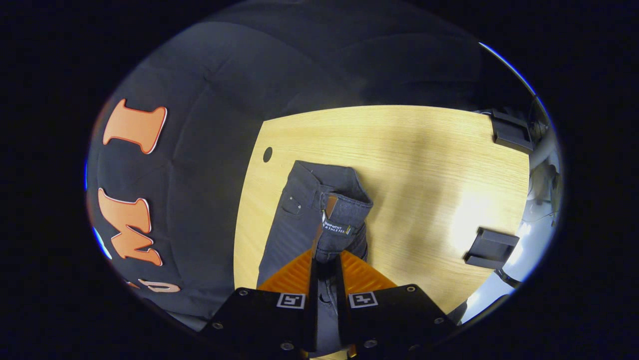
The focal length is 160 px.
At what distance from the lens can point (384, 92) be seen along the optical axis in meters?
0.62

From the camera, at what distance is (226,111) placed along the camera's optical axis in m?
0.41

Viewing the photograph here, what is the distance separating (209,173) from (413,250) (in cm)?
57.2

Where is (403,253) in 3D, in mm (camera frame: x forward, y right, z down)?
(198, 126, 119)

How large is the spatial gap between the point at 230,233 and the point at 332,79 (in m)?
0.83

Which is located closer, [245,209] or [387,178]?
[387,178]

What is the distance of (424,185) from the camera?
0.658 ft

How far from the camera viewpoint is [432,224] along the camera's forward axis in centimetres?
18.1

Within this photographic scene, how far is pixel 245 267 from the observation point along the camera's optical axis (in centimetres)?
50.5

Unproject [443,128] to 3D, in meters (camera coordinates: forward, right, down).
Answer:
(0.187, 0.198, -0.101)

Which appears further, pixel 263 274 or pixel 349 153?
pixel 263 274

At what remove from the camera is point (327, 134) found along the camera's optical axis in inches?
13.31

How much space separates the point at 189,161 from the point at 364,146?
0.49 meters

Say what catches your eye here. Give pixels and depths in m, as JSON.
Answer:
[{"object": "wooden bench", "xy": [424, 165], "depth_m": 0.205}]

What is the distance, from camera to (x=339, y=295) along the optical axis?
0.07m

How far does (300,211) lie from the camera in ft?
1.10

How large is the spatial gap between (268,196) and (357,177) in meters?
0.28

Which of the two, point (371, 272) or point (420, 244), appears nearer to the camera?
point (371, 272)
